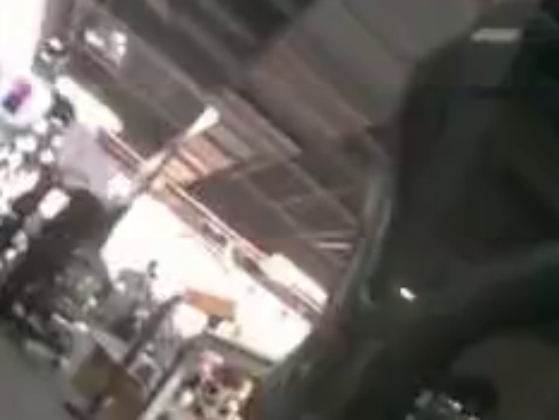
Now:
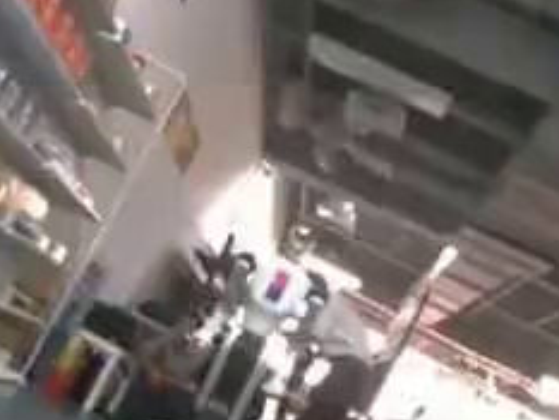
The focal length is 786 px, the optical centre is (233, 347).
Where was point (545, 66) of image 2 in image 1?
out of view
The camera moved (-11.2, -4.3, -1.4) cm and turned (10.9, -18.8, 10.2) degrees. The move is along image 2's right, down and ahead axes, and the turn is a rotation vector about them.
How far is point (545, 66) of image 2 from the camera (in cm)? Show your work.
Match in image 1: out of view, so can't triangulate
Depth by eye ≈ 491.9 cm
